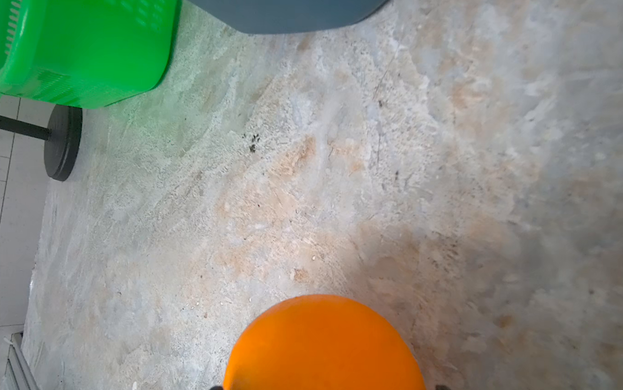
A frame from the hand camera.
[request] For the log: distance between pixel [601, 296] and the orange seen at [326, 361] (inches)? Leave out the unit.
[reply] 3
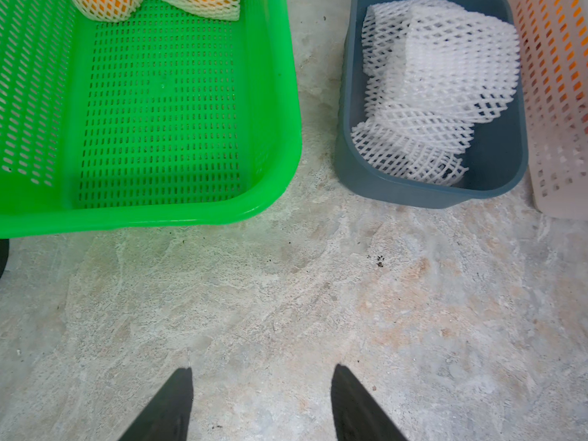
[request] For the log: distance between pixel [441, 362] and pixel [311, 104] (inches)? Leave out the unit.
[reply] 11
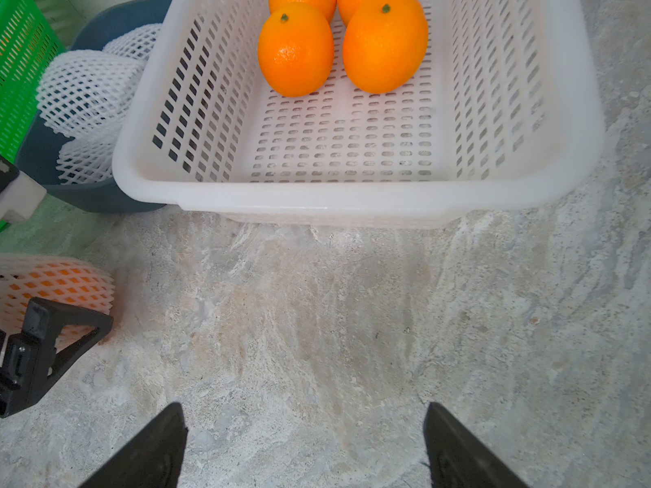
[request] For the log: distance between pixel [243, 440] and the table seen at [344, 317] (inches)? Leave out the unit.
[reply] 5
